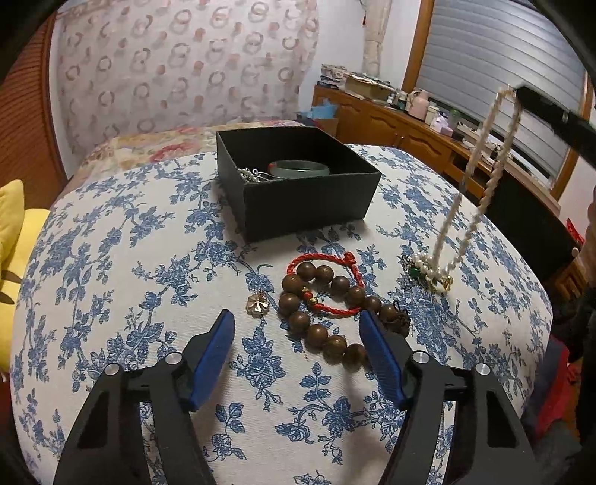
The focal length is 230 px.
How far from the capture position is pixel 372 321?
0.104 meters

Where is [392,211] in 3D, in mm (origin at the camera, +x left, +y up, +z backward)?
(-114, 51, -258)

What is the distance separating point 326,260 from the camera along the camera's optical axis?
189mm

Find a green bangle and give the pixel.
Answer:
(298,168)

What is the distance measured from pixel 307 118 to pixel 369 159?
1.637m

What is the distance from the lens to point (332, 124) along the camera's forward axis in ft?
5.634

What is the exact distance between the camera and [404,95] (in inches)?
55.49

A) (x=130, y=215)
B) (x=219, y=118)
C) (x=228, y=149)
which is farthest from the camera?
(x=219, y=118)

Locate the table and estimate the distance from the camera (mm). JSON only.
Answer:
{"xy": [111, 261], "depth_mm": 151}

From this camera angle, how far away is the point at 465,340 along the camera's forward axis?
0.149 m

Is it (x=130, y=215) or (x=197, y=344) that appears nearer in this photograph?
(x=197, y=344)

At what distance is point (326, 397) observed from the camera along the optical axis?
115mm

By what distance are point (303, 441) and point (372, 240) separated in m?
0.180

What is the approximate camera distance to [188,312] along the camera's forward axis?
138 millimetres

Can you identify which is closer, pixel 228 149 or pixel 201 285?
pixel 201 285

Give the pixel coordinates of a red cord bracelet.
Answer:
(357,274)

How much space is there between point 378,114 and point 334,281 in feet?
5.573

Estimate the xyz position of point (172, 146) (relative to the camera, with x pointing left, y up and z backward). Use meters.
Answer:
(0.637, 0.547, -0.949)

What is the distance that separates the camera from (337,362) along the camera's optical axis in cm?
13.1

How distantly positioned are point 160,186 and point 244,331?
0.206 metres

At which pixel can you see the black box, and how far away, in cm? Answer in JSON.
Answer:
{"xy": [298, 186], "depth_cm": 16.4}

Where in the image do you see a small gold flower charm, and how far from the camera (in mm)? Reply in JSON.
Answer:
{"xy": [257, 304], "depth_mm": 147}

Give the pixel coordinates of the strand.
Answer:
[491,185]
